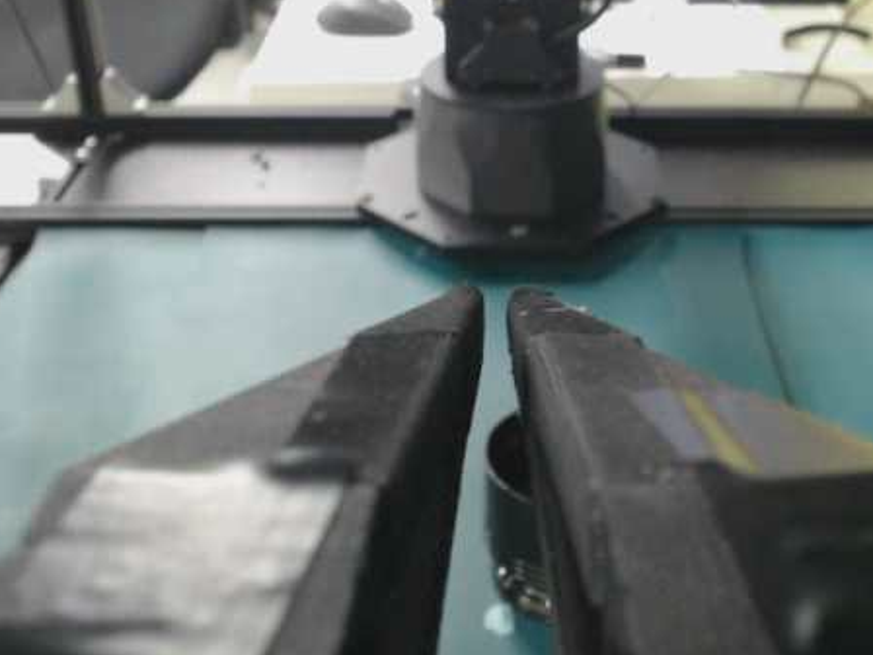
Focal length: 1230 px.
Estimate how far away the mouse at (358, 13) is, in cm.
132.6
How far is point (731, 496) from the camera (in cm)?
6.6
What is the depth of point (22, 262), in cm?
79.8
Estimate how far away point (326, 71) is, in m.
1.191
